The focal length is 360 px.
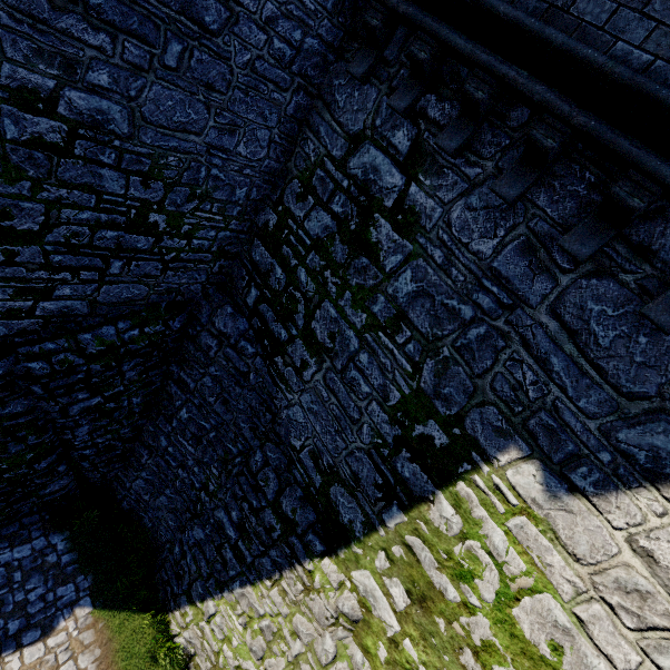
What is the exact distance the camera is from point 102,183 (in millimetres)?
5126

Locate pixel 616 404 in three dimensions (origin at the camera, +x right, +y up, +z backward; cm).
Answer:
(294, -72, -378)

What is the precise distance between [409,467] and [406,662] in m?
3.33

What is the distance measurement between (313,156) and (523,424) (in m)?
5.28

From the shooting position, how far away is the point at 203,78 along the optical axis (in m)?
4.82

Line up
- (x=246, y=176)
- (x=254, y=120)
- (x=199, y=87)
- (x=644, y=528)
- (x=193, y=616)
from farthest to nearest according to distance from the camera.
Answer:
(x=193, y=616), (x=246, y=176), (x=254, y=120), (x=199, y=87), (x=644, y=528)

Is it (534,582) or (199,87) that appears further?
(199,87)

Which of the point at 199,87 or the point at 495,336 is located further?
the point at 199,87

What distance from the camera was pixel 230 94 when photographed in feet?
17.0

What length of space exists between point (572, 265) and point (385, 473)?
3.97 metres

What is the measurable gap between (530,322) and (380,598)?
524 cm

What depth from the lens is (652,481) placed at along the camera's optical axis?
3.65 metres

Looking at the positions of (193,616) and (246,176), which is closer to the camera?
(246,176)

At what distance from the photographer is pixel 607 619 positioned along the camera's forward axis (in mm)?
4030

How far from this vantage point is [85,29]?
3822mm

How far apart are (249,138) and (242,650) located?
10421 mm

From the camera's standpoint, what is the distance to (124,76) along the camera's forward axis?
4.32m

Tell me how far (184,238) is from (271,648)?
8.52 metres

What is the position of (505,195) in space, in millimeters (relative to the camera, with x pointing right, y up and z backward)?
(1947, 1597, -4067)

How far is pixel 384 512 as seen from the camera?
19.3 feet

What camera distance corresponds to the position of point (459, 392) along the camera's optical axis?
16.0 ft

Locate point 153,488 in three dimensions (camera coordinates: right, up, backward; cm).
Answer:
(-483, -405, -944)

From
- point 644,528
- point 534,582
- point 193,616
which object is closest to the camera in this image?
point 644,528
